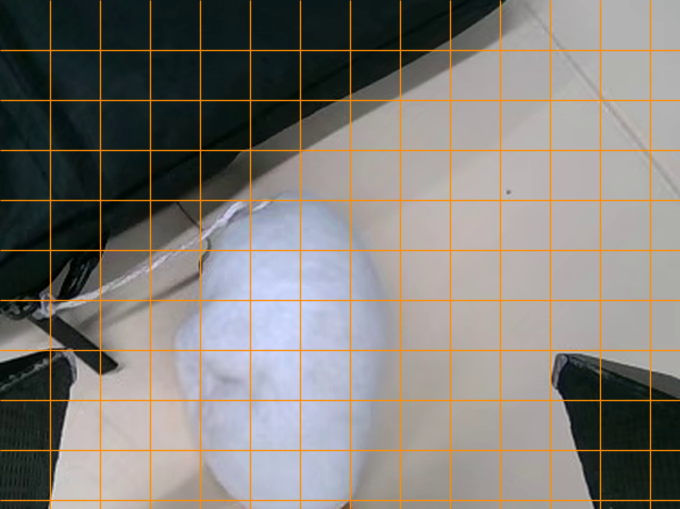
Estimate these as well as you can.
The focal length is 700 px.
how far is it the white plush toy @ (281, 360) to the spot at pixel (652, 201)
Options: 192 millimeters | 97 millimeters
192 millimeters

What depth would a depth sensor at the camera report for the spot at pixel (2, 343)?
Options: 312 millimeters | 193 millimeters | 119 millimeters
193 millimeters

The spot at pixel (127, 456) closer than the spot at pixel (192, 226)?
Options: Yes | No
Yes

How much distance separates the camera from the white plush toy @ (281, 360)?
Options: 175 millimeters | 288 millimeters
175 millimeters

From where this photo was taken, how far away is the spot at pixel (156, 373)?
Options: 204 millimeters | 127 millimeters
204 millimeters

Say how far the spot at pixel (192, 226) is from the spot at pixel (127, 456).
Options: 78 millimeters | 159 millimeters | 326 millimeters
78 millimeters

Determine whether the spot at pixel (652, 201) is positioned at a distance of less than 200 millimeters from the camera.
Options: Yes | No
No

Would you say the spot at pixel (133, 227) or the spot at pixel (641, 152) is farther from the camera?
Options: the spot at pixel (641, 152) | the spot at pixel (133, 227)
the spot at pixel (641, 152)

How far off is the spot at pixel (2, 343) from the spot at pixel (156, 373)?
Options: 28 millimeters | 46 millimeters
46 millimeters

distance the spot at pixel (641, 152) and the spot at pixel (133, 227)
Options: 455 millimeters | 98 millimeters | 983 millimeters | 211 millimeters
211 millimeters

